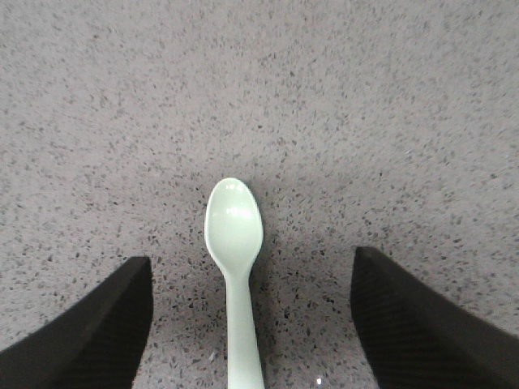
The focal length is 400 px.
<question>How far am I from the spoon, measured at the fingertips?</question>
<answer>That's about 10.9 cm.</answer>
